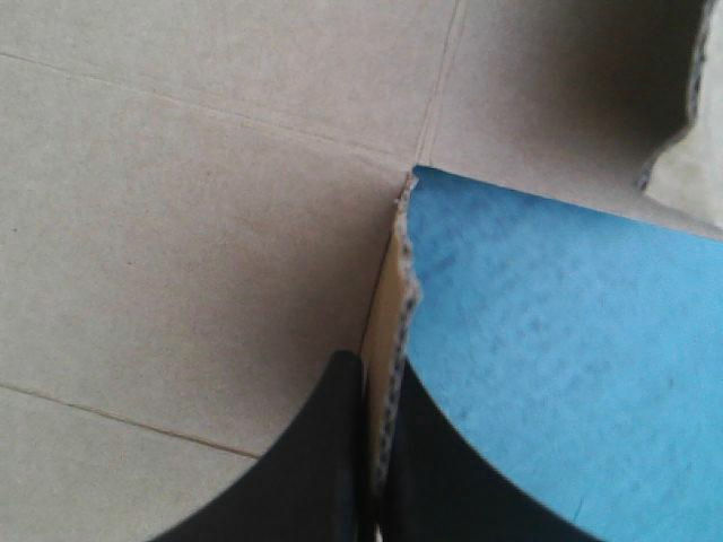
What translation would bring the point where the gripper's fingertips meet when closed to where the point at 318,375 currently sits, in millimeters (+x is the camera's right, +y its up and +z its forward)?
(-16, -13, 70)

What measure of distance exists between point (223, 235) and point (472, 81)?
96mm

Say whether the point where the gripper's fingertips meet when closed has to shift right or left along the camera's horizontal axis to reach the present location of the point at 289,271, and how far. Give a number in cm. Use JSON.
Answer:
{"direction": "left", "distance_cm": 2.5}

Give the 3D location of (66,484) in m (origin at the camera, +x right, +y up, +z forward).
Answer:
(-0.100, -0.082, 0.192)

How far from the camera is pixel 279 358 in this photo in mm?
191

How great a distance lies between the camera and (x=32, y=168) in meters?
0.179

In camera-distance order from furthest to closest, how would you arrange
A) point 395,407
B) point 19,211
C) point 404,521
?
point 19,211
point 395,407
point 404,521

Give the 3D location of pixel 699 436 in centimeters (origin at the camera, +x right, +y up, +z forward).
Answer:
(12.4, -7.0, 20.6)

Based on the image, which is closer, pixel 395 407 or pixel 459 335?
pixel 395 407

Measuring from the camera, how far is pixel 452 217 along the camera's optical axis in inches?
7.42

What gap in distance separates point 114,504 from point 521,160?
182 millimetres

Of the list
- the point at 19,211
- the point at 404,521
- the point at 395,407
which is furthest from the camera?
the point at 19,211

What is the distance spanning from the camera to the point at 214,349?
0.190 metres

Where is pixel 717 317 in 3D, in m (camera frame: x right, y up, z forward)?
(0.128, -0.026, 0.201)

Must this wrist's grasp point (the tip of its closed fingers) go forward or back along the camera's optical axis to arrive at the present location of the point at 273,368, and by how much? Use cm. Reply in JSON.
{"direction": "forward", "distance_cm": 6.9}

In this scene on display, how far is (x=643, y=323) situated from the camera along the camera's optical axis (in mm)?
198

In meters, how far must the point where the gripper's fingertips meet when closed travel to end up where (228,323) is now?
0.081

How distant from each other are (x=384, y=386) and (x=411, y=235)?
9.5cm

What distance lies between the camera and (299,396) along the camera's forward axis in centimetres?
19.3

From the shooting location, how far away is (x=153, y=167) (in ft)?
0.592

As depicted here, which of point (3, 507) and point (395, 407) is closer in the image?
point (395, 407)

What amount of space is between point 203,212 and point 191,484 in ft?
0.311

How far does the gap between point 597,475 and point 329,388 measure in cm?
15.3

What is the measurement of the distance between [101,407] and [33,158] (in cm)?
8.4

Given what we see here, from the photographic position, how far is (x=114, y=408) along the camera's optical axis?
190 mm

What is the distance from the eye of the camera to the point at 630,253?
194 mm
